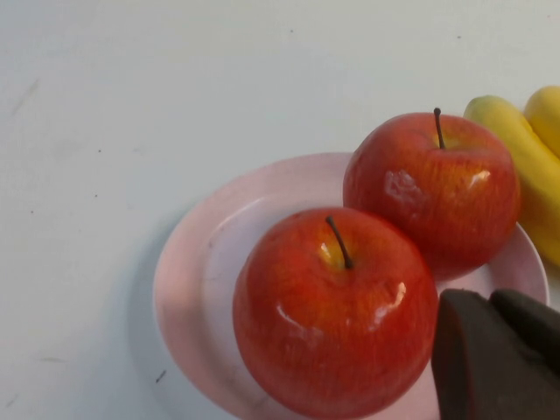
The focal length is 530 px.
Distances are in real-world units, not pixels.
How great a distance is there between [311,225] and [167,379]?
11.1 cm

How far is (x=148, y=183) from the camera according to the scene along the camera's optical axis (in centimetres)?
36.8

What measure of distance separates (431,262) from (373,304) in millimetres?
65

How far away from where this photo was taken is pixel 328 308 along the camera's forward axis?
0.587 feet

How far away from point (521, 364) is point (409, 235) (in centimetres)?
15.3

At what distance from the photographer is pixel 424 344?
19.6 centimetres

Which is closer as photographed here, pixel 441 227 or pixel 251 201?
pixel 441 227

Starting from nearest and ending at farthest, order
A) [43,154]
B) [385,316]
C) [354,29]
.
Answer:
[385,316] < [43,154] < [354,29]

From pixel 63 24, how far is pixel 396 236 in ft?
1.748

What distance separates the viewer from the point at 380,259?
0.194 m

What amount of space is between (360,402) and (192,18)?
49.4cm

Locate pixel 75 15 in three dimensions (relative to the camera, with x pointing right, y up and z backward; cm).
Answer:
(-23.2, 23.4, -61.6)

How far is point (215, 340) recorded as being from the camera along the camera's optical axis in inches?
10.32

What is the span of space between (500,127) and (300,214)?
0.532 ft

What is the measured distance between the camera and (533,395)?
0.233ft

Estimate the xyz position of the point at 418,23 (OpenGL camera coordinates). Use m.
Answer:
(0.137, 0.187, -0.512)

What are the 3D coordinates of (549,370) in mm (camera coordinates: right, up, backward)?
(41, -23, -79)

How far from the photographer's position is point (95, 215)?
1.141ft

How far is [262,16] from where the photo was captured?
562 mm

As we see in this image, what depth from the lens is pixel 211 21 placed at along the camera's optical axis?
0.565 meters

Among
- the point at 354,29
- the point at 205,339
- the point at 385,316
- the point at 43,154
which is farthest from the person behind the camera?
the point at 354,29

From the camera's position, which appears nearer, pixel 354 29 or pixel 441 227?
pixel 441 227

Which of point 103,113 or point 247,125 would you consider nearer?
point 247,125
